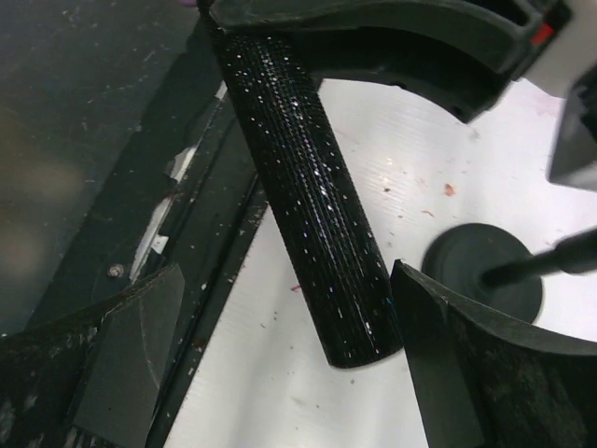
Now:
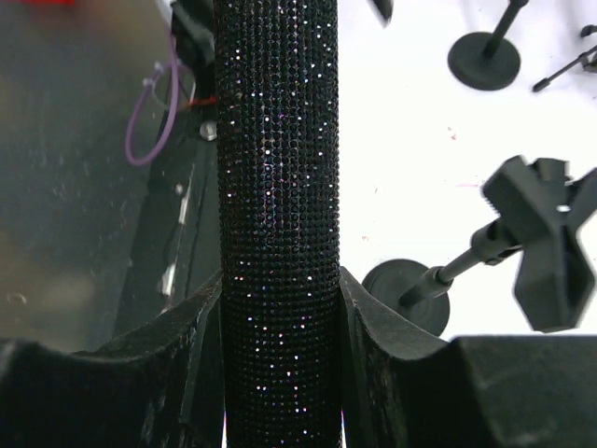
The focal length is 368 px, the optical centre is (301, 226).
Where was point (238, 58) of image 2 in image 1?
moved
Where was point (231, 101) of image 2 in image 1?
moved
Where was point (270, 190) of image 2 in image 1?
moved
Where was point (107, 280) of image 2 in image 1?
[102, 140]
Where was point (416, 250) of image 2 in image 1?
[509, 222]
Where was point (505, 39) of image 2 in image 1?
out of view
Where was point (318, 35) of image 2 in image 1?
moved
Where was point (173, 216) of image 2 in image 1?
[211, 88]
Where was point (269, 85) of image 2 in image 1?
moved
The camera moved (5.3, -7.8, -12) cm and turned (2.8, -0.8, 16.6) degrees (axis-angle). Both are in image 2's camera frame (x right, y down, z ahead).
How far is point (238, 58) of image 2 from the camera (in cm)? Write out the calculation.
Match in image 1: it moved, so can't triangulate
Depth: about 9.9 cm
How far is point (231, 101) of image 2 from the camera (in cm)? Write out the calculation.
Match in image 1: it moved, so can't triangulate
Depth: about 10.1 cm
